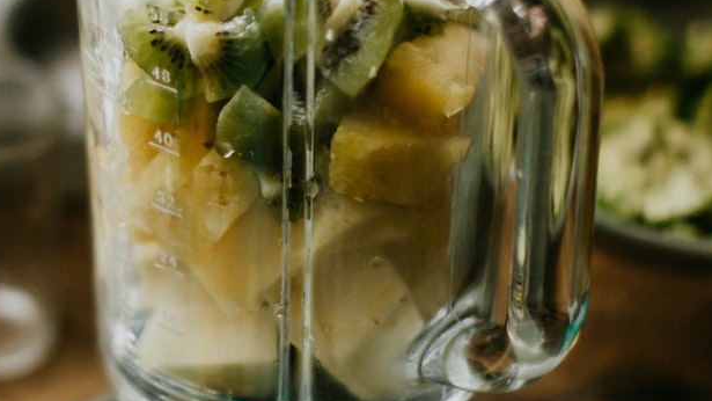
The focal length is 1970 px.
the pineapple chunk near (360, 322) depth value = 0.53 m.
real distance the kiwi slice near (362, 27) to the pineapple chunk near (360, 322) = 0.08 m.
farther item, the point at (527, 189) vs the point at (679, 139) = The point at (679, 139).
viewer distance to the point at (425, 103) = 0.52 m.
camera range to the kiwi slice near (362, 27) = 0.51 m.
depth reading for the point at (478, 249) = 0.56 m.
